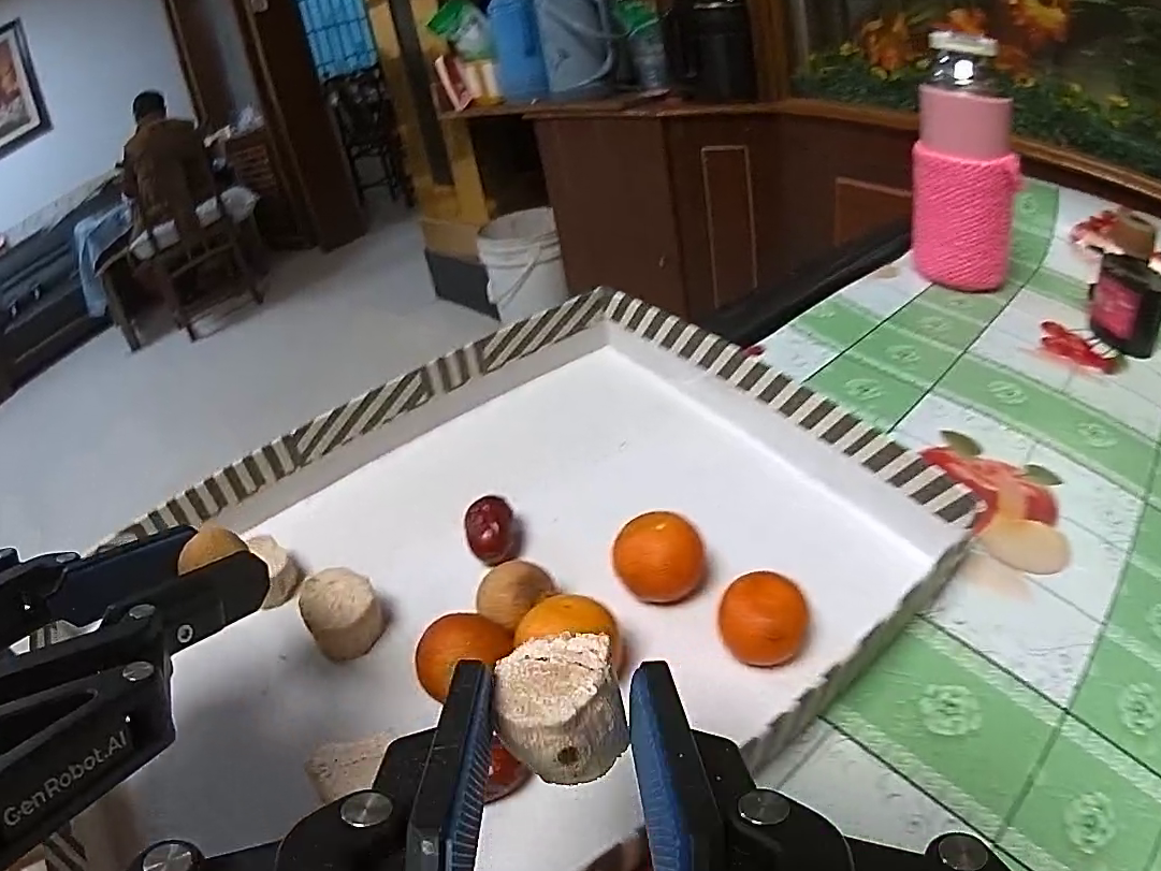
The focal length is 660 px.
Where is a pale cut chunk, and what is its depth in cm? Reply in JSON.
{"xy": [557, 703], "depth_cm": 11.1}
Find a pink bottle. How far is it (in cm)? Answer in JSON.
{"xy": [966, 193], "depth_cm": 33.7}
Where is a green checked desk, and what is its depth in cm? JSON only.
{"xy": [1082, 720], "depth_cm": 16.6}
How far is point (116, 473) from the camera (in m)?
1.983
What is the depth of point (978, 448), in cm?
27.1
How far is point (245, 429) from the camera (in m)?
1.982
